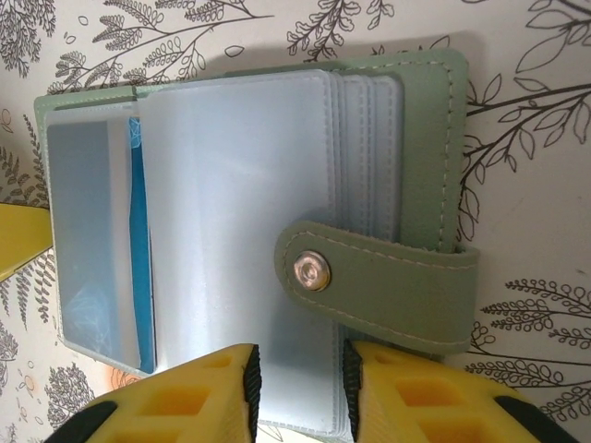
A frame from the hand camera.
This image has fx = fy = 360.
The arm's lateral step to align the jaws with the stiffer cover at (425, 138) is 2.6 cm right.
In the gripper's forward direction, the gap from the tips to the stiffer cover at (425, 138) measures 0.7 cm.
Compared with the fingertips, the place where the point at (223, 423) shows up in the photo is lower.
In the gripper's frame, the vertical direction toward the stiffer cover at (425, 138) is up.
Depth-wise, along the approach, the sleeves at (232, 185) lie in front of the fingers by 2.0 cm.
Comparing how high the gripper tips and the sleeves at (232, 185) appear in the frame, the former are lower.
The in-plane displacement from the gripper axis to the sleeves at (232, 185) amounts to 1.8 cm left and 4.0 cm up.
